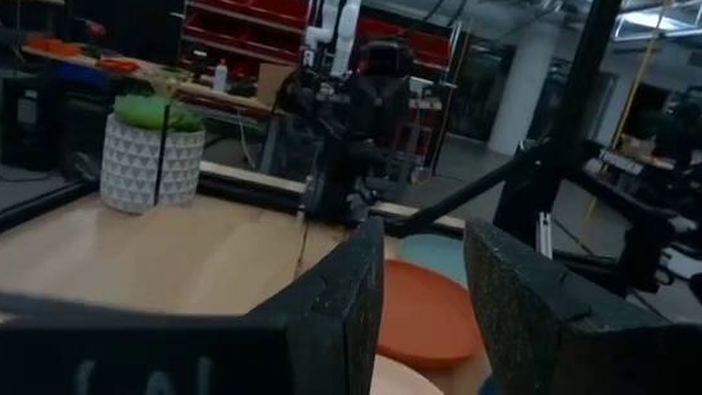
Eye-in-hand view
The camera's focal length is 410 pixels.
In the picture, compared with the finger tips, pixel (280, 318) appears lower.
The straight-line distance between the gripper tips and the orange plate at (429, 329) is 44.3 centimeters.
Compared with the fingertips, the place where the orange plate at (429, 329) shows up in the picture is lower.
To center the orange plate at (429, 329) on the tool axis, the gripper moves 3.4 centimeters to the right and 30.6 centimeters down.
